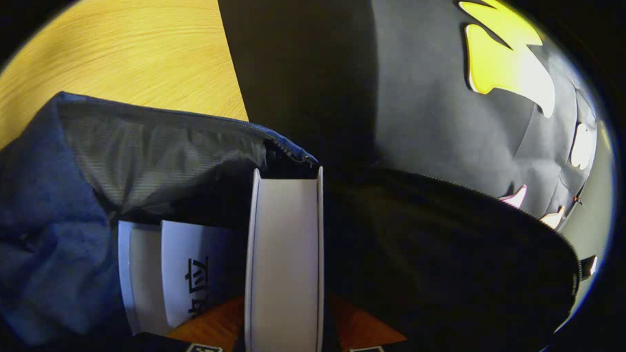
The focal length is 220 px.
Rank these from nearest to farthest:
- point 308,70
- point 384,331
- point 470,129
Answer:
point 384,331, point 308,70, point 470,129

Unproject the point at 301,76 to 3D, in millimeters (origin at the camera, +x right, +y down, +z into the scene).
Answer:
(-11, -134, 229)

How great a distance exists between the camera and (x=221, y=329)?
0.074 metres

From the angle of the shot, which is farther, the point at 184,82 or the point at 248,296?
the point at 184,82

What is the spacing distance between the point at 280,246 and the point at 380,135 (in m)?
0.231

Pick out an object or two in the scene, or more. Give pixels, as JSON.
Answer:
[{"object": "schoolbag", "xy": [44, 241]}]

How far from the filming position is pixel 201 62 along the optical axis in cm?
14.9

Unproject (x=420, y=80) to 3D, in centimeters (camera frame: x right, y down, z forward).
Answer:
(14.0, -14.5, 23.0)

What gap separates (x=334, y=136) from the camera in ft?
0.927

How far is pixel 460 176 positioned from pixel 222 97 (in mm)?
386

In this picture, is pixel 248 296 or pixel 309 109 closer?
pixel 248 296

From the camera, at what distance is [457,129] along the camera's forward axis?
0.904 ft

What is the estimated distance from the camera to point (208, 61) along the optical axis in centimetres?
16.0

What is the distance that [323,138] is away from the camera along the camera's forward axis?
286 mm

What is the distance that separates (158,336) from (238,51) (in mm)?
289

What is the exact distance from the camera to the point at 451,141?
0.937 ft

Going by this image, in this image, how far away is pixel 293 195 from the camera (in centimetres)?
11.0

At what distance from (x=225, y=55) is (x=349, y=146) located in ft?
0.674
